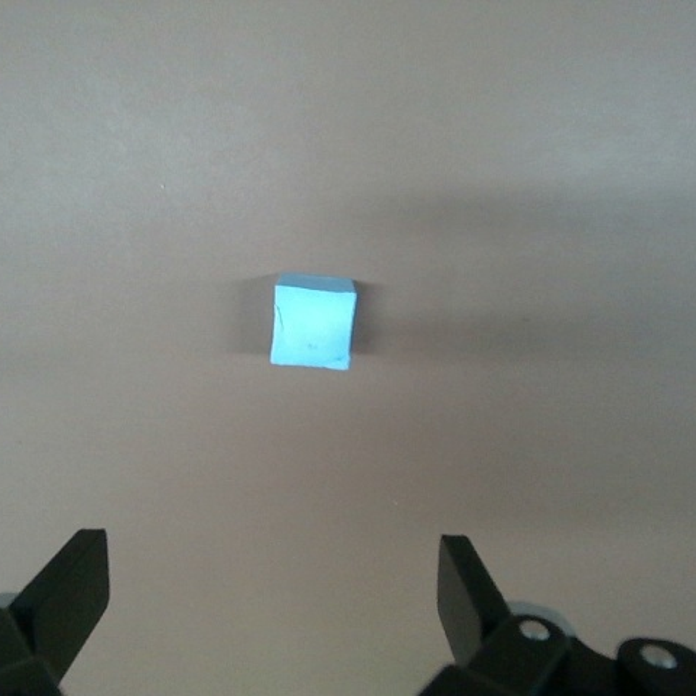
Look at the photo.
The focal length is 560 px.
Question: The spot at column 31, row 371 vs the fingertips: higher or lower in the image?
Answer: The spot at column 31, row 371 is higher in the image.

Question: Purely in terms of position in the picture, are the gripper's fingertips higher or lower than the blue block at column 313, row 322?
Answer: The gripper's fingertips are lower in the picture.

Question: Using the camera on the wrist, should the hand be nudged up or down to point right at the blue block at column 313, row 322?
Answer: Up.

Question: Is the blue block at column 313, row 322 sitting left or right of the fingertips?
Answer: Right, no doubt.

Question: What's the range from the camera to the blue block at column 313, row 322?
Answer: I'd say 42.0 cm.

